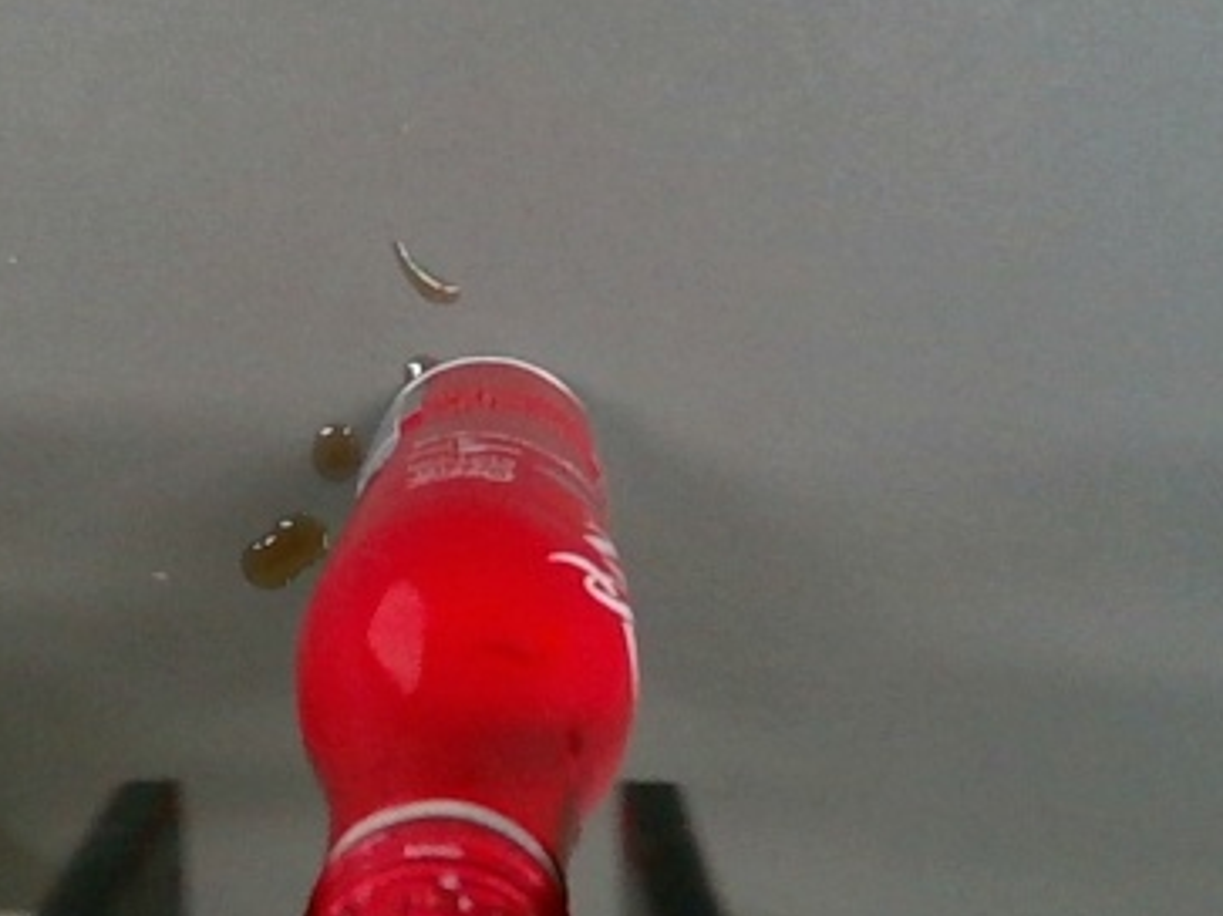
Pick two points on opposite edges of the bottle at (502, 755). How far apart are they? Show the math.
Real span ~ 4.2 cm
Opposite edges: (310, 754), (620, 757)
Span in pixels = sqrt((620 - 310)**2 + (757 - 754)**2) = 310 px
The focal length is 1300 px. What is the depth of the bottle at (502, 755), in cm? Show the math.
Depth = focal length * real span / span in pixels = 1300 * 4.2 / 310 = 17.6 cm
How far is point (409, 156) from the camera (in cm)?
28.2
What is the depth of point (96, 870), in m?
0.126
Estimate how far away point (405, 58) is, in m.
0.276
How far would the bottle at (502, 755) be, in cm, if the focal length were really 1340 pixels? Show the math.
Depth = focal length * real span / span in pixels = 1340 * 4.2 / 310 = 18.2 cm
